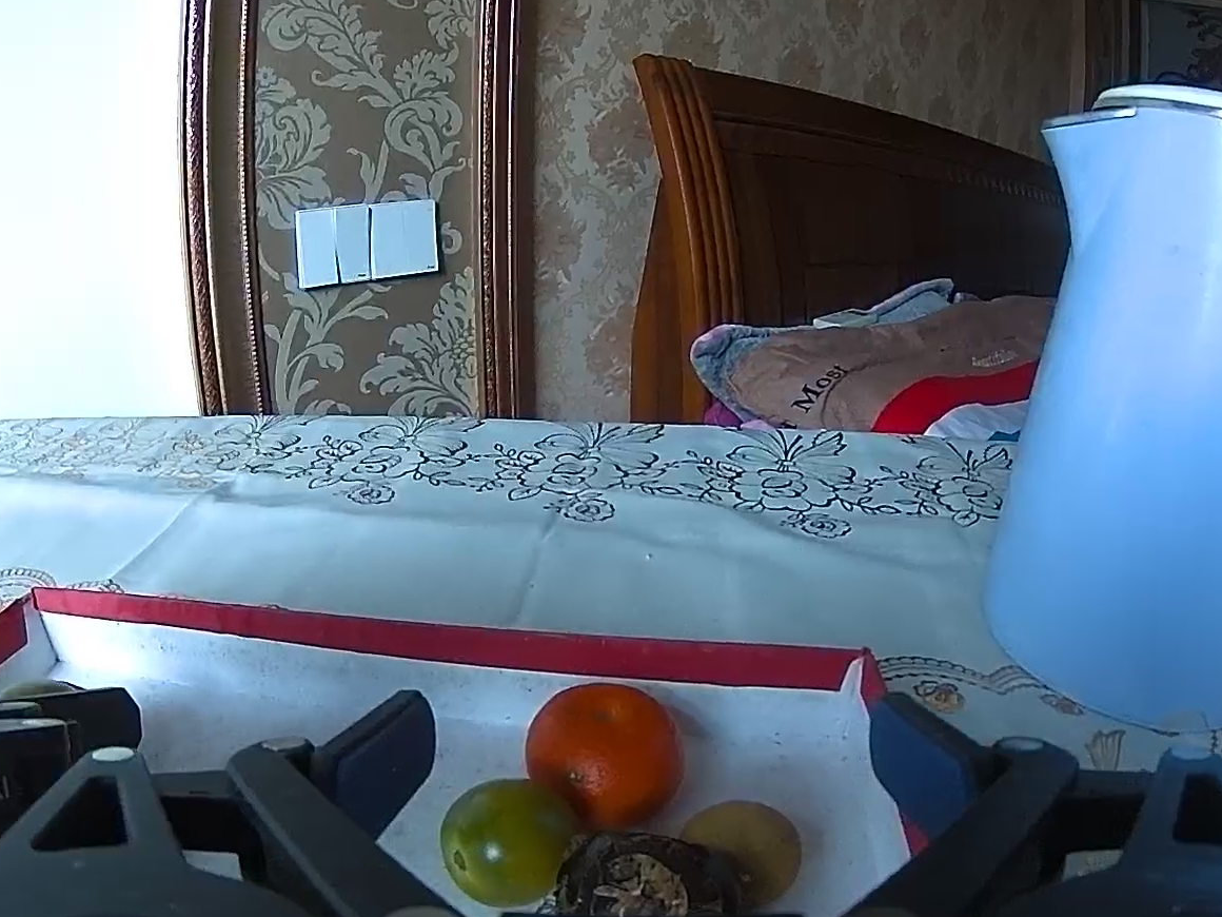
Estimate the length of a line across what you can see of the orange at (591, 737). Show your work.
Real span: about 4.3 cm
Edge pixels: (547, 702), (669, 799)
Span in pixels = sqrt((669 - 547)^2 + (799 - 702)^2) = 156 px
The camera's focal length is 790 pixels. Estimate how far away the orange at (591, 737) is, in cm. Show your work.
Depth = focal length * real span / span in pixels = 790 * 4.3 / 156 = 21.8 cm
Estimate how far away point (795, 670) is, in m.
0.24
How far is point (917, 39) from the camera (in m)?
1.46
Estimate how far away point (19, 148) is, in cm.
56.4
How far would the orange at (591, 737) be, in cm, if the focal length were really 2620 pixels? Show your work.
Depth = focal length * real span / span in pixels = 2620 * 4.3 / 156 = 72.2 cm
